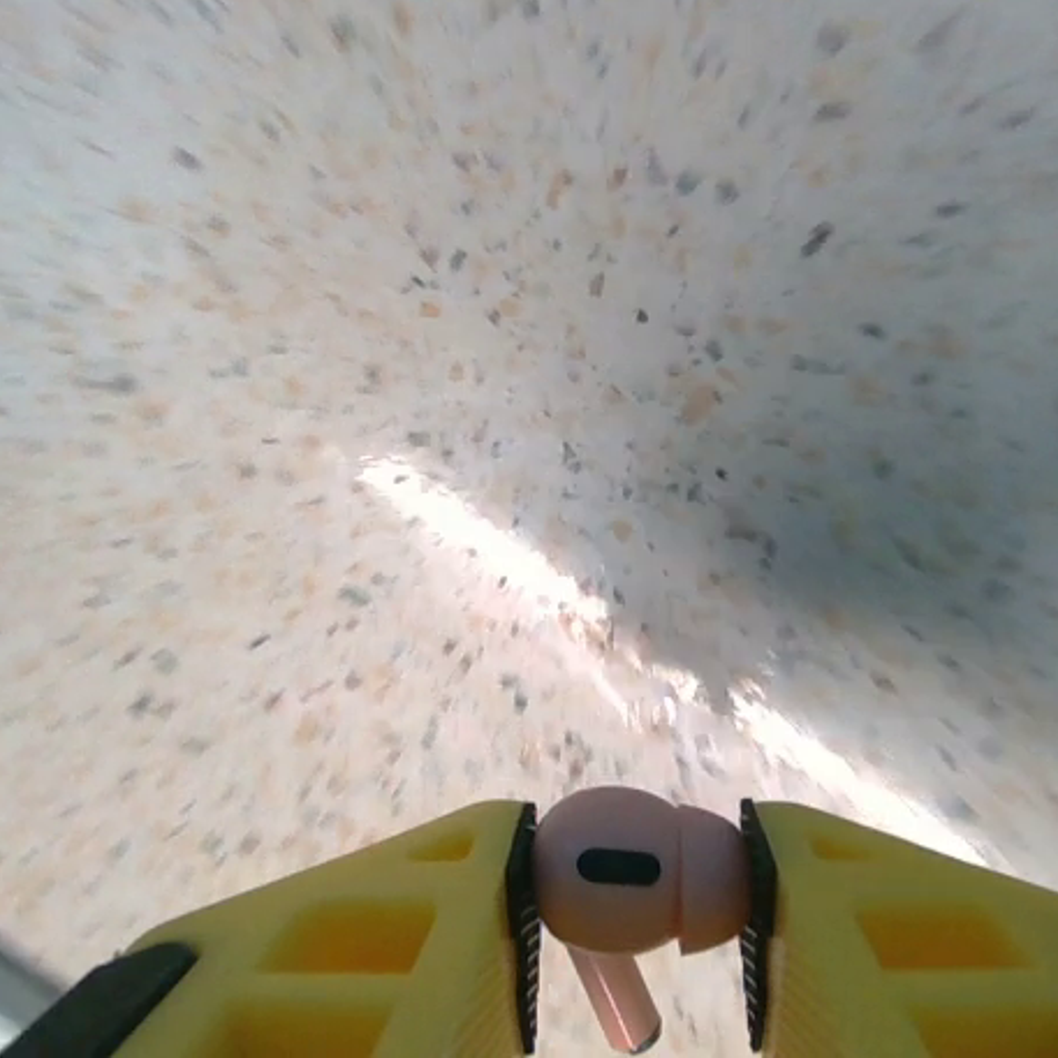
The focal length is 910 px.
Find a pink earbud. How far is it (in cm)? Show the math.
Position in the image: (628, 869)
Opposite edges: (568, 944), (744, 846)
Size in pixels = sqrt((744 - 568)^2 + (944 - 846)^2) = 201 px
Real size ≈ 1.9 cm
Distance = focal length * real size / size in pixels = 910 * 1.9 / 201 = 8.6 cm
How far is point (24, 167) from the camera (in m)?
0.130
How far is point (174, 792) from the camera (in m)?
0.153
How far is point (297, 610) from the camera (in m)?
0.138
